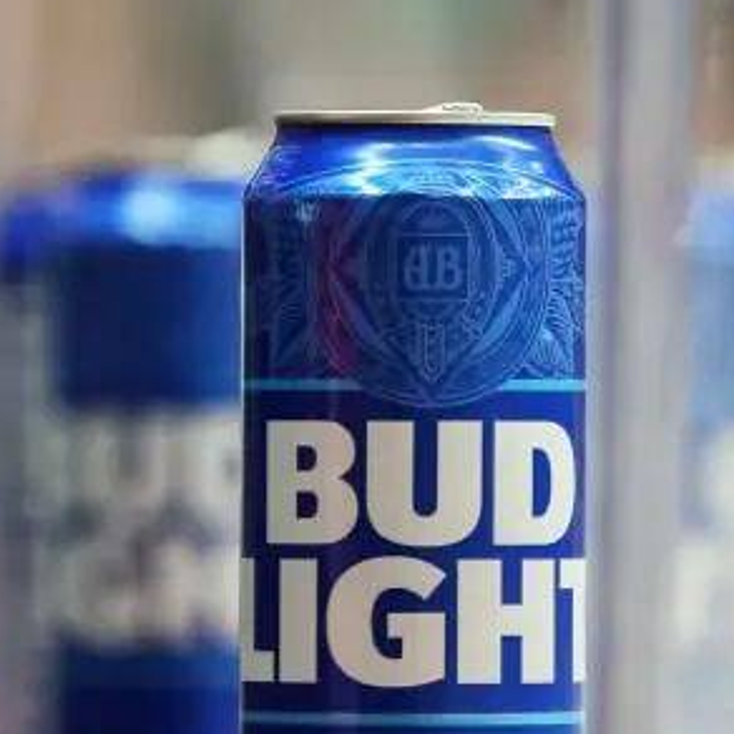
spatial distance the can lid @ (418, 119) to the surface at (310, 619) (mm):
105
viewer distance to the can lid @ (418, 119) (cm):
93.7
